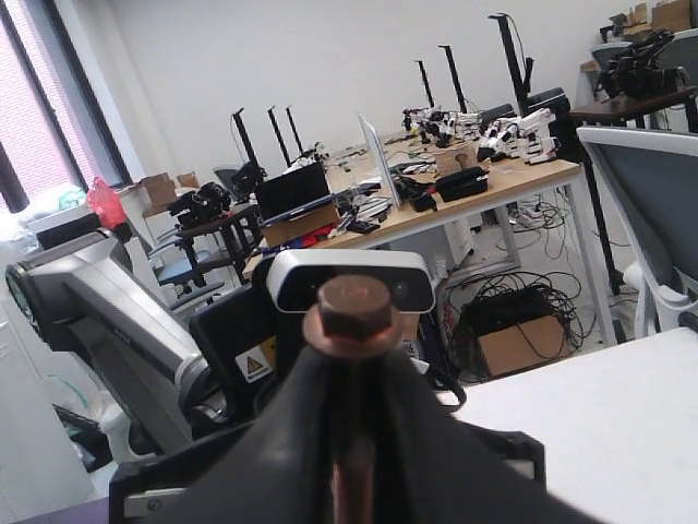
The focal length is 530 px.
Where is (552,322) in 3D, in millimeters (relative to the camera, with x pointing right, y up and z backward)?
(746, -316, -1986)

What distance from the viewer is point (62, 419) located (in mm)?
2566

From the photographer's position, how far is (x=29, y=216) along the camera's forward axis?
3.407 meters

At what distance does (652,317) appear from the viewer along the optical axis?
4.077 ft

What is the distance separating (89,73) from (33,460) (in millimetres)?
3159

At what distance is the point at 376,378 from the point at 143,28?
5.067m

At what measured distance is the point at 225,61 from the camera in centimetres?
459.4

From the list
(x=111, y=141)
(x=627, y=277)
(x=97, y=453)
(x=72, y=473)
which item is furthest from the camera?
(x=111, y=141)

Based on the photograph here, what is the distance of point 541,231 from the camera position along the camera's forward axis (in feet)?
11.128

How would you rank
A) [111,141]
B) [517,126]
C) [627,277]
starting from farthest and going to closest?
[111,141] → [517,126] → [627,277]

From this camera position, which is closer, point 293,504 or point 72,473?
point 293,504

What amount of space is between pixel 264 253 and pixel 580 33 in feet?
12.599

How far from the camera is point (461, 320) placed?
86.11 inches

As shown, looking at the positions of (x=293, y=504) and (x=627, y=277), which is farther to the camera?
(x=627, y=277)

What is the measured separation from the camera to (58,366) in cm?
270.5

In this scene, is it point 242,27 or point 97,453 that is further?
point 242,27

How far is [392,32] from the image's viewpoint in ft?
14.782

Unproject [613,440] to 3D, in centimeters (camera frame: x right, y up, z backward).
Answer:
(29.6, -22.9, -60.8)

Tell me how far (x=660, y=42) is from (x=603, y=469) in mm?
1815

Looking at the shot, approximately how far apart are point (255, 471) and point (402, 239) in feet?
10.092

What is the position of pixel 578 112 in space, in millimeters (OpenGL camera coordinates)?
(896, 487, -2115)

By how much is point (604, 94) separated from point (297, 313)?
8.043 ft

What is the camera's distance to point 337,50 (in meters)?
4.559
